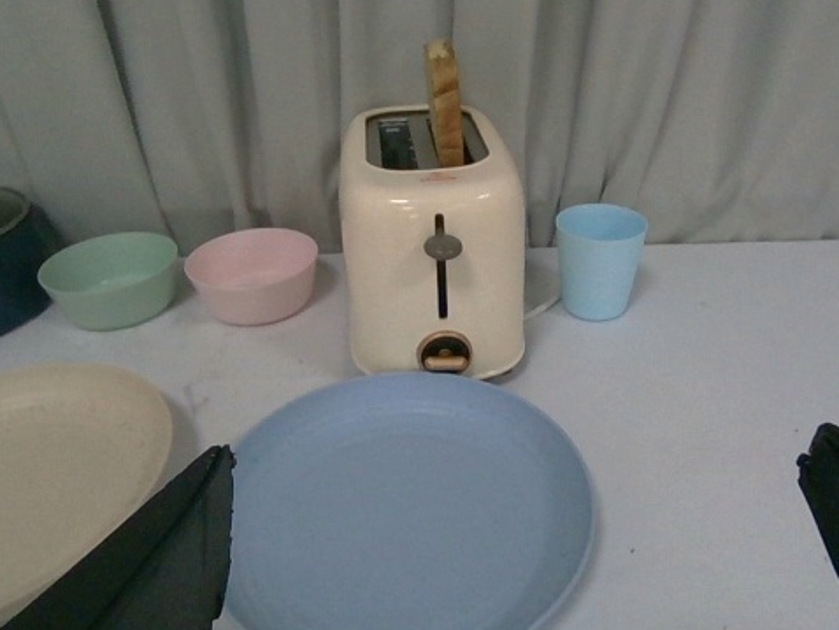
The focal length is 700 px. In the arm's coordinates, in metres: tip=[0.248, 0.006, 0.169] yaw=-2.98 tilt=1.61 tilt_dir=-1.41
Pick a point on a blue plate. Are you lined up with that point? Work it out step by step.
Blue plate: pixel (411, 530)
Spot straight below the gripper: below the picture
Gap right in the picture ≈ -0.031 m
Gap up in the picture ≈ 0.223 m
Picture right, in the arm's axes = (cos(yaw), sin(yaw)) = (cos(-2.98), sin(-2.98)) = (-0.987, -0.161)
Picture up, in the arm's axes = (-sin(yaw), cos(yaw)) = (0.161, -0.987)
Move = gap right · picture right + gap up · picture up = -0.031 · (-0.987, -0.161) + 0.223 · (0.161, -0.987) = (0.067, -0.215) m
Target = tip + move = (0.248, 0.006) + (0.067, -0.215) = (0.315, -0.209) m
Distance to move = √(0.067² + (-0.215)²) = 0.225 m
Lined up (within 0.02 m)? 0.225 ≥ 0.02, so no
